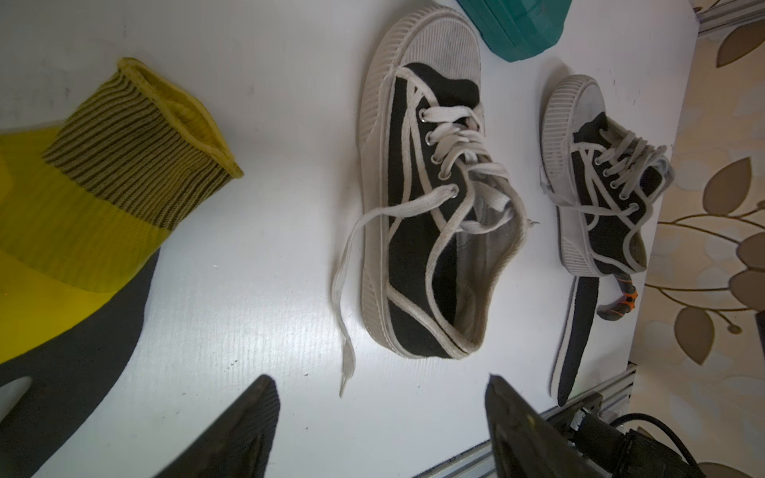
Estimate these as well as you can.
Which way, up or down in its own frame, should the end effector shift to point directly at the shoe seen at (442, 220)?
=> Up
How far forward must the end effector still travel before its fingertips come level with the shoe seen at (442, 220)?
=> About 8.3 cm
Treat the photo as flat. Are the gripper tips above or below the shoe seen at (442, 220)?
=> Below
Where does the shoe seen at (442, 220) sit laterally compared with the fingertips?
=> Right by 3.6 cm
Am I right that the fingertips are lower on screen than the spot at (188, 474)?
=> No
